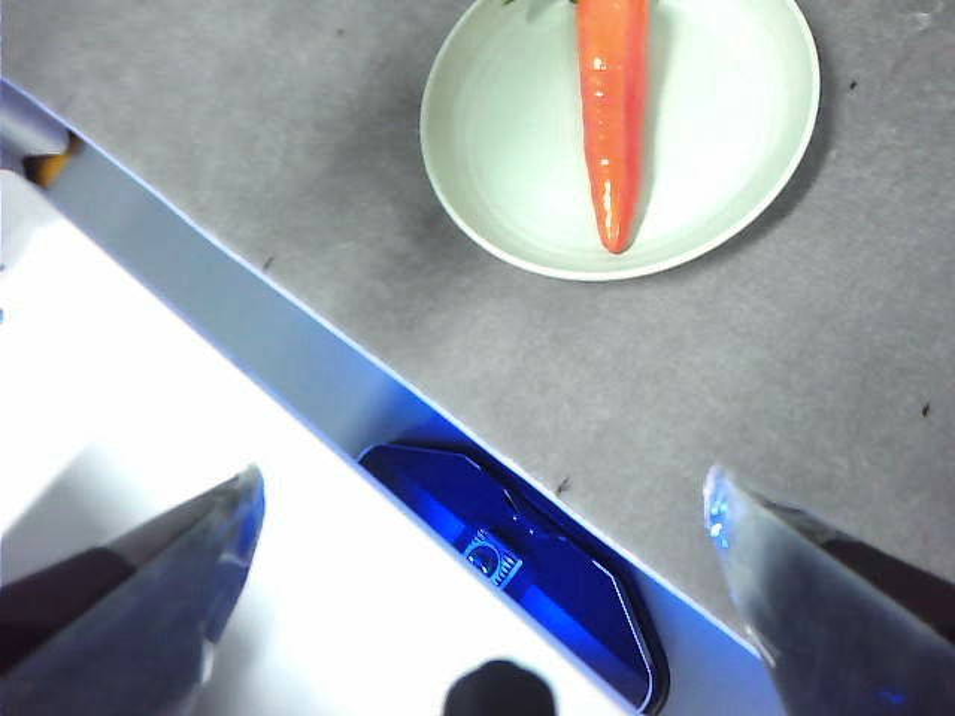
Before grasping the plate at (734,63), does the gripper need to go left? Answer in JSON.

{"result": false}

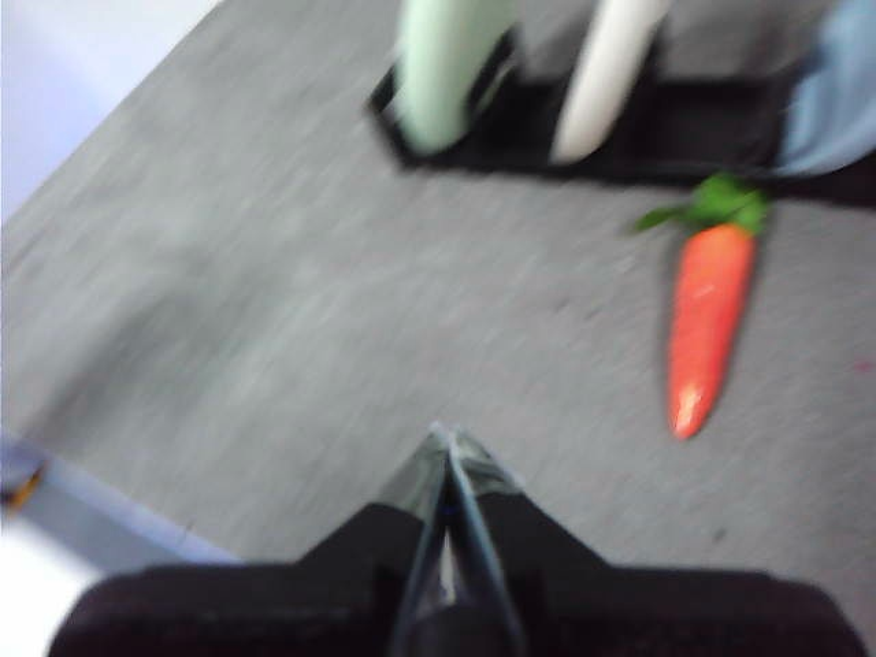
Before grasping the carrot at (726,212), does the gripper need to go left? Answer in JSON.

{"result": false}

